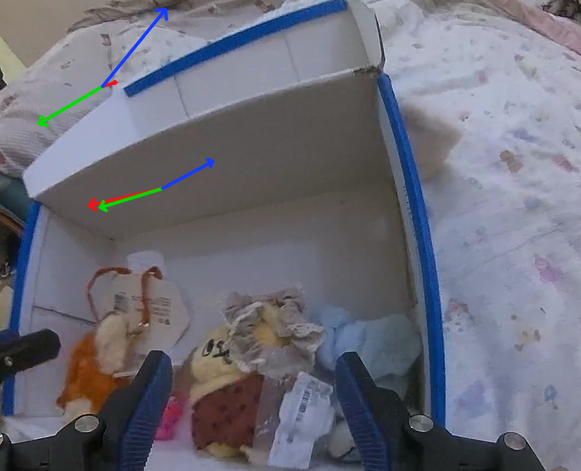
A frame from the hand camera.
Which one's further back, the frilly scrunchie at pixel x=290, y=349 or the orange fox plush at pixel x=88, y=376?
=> orange fox plush
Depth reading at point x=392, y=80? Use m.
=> 0.490
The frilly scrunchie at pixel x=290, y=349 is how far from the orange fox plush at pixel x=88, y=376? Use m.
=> 0.174
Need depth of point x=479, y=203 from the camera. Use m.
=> 0.287
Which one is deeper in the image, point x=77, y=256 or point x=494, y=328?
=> point x=77, y=256
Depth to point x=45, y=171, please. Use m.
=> 0.293
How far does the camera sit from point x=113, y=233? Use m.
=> 0.358
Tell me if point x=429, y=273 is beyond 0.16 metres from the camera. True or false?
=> false
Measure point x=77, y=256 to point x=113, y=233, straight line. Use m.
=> 0.054
